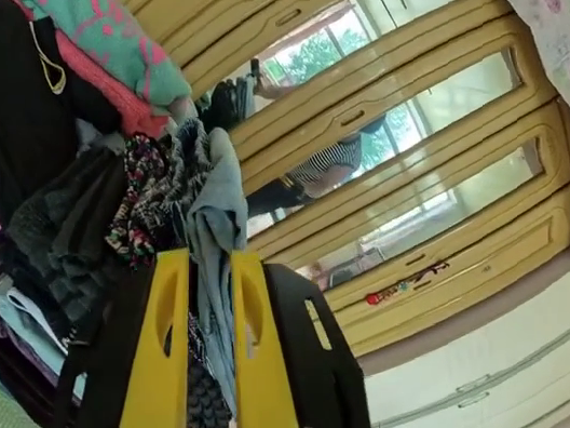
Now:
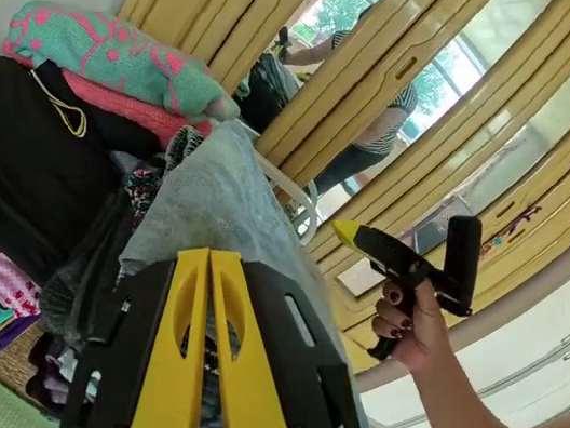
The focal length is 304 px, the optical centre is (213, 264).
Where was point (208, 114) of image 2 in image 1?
[170, 109]
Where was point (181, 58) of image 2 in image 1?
[163, 54]
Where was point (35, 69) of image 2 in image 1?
[33, 21]
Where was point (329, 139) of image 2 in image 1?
[265, 166]
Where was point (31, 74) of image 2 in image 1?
[29, 24]
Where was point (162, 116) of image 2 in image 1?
[131, 98]
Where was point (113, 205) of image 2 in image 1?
[72, 158]
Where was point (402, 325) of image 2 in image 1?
moved
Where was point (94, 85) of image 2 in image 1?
[80, 52]
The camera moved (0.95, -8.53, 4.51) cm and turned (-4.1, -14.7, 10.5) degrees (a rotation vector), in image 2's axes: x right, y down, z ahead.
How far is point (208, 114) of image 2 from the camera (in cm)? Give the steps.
Match in image 1: (170, 109)
Lens distortion: too large to triangulate
Depth: about 58.7 cm
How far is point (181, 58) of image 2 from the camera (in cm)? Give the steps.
Match in image 1: (163, 54)
Lens distortion: too large to triangulate
Depth: about 51.5 cm
